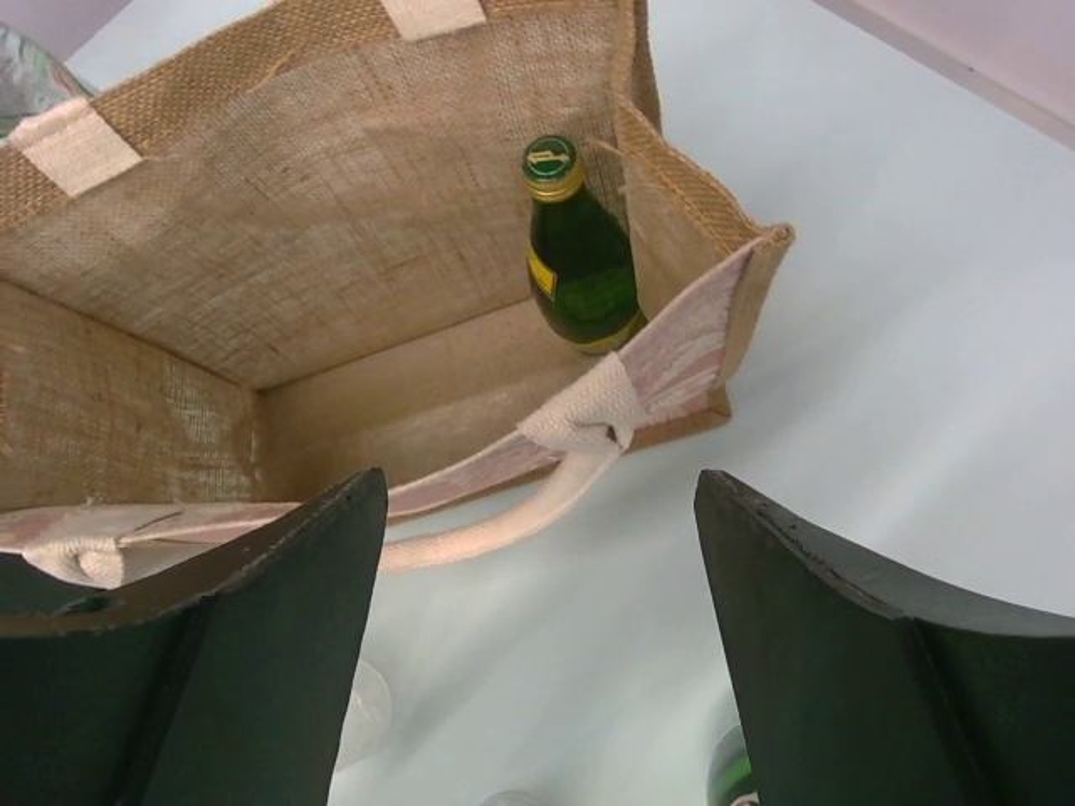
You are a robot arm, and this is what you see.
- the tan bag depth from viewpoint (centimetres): 38.2
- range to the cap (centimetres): 29.5
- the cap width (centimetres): 2.7
